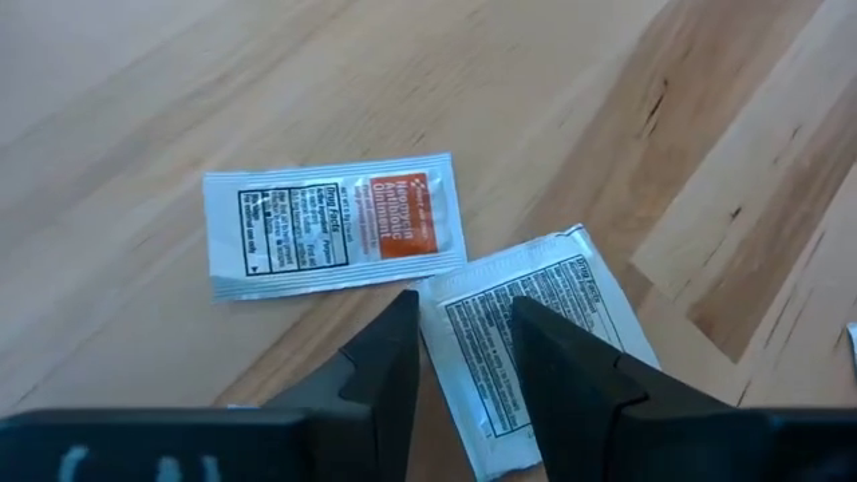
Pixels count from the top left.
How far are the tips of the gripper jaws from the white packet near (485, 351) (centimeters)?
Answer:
1.0
